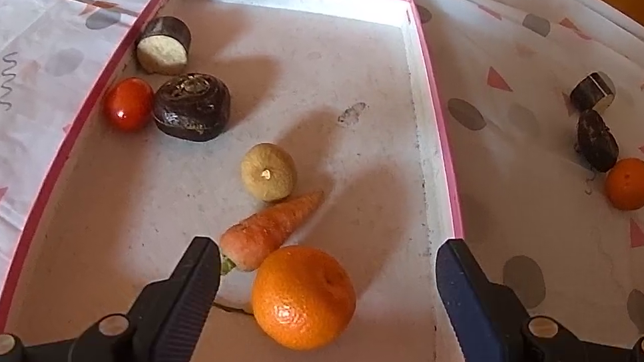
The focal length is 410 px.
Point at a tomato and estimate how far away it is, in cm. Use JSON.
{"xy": [128, 100], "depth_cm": 19.6}
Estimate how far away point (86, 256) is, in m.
0.161
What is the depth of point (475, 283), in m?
0.093
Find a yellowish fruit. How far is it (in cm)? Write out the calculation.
Pixel: (269, 176)
Edge pixels: (268, 143), (268, 201)
Apparent span = 201 - 143 = 58 px
Actual span ≈ 2.7 cm
Depth = focal length × actual span / apparent span = 410 × 2.7 / 58 = 19.1 cm
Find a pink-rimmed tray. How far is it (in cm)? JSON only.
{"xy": [324, 64], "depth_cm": 27.2}
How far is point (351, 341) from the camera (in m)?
0.160
